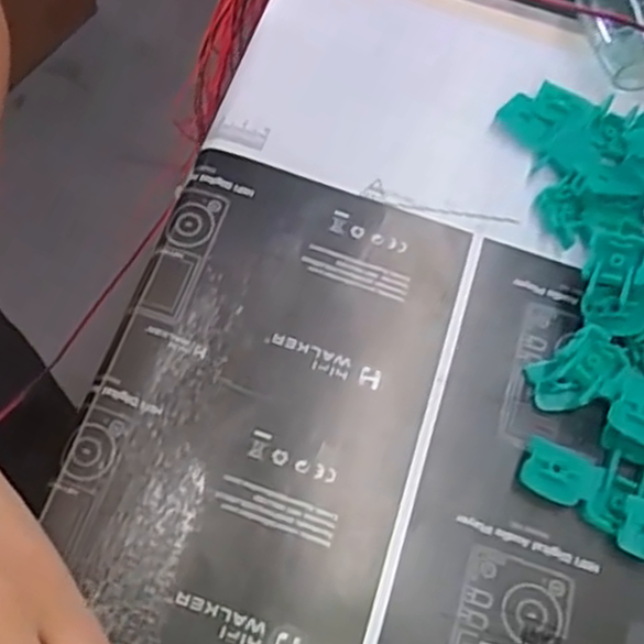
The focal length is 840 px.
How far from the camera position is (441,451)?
28.6cm

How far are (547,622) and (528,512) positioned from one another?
0.110 ft

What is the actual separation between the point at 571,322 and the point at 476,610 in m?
0.11

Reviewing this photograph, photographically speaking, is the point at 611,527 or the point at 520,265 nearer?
the point at 611,527

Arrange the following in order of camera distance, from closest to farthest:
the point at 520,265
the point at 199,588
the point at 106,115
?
the point at 199,588
the point at 520,265
the point at 106,115

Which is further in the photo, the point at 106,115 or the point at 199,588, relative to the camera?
the point at 106,115

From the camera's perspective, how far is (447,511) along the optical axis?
11.04 inches

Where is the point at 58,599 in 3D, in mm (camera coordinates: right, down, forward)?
(-65, 69, 207)

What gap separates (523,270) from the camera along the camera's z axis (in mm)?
320

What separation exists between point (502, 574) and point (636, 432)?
0.06 m

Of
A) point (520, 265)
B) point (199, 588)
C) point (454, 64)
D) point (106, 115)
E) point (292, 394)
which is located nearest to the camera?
point (199, 588)

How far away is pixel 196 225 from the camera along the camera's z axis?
309 mm

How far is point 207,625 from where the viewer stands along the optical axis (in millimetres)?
258

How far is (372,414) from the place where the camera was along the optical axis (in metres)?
0.29

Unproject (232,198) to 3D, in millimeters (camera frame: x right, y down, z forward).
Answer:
(-34, -47, 315)

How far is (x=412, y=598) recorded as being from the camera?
26.9 centimetres

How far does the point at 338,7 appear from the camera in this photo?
375 mm

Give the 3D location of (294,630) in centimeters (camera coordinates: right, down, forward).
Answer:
(-0.9, 9.4, 26.1)

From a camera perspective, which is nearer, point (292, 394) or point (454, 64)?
point (292, 394)

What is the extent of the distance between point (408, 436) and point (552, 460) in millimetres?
46

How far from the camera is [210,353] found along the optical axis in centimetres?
29.1

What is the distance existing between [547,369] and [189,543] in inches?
5.32

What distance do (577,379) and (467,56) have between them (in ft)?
0.53
